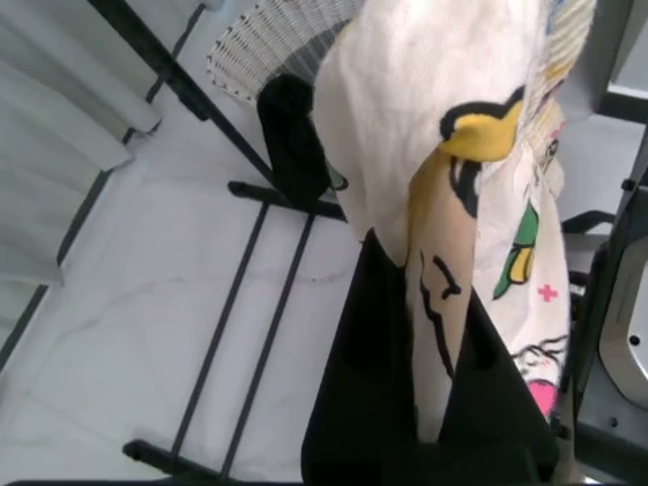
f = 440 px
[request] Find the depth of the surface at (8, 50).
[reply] approximately 42.4 in
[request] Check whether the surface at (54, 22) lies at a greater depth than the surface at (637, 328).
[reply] yes
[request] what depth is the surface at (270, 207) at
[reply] approximately 48.8 in
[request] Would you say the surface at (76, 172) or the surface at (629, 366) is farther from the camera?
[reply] the surface at (76, 172)
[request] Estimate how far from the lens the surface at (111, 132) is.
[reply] approximately 54.5 in
